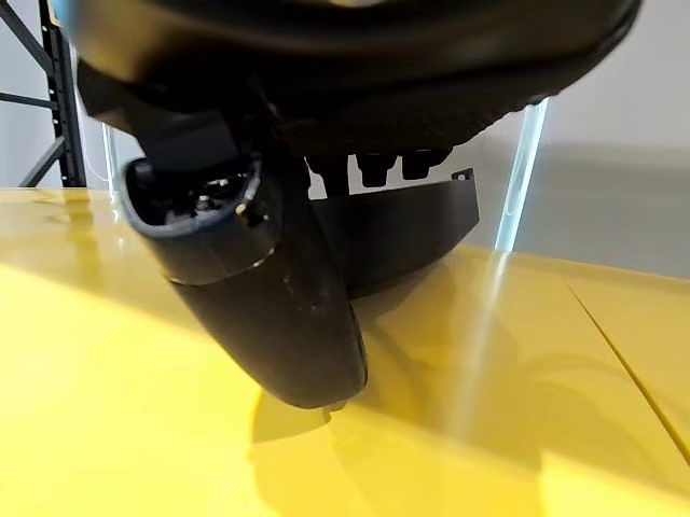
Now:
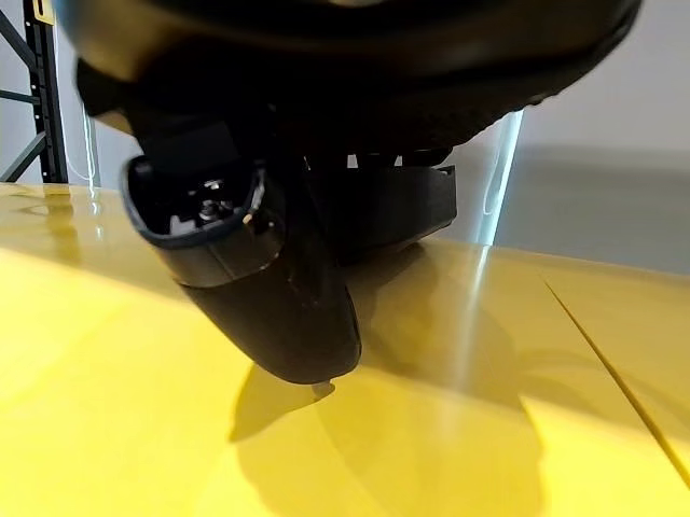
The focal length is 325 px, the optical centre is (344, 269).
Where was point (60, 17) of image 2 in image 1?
on the gripper
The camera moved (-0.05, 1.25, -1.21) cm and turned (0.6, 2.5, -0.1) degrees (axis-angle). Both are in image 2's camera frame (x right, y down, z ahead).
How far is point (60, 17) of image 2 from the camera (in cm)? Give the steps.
In image 1: it moves with the camera, so can't triangulate
Estimated depth ≈ 4.7 cm
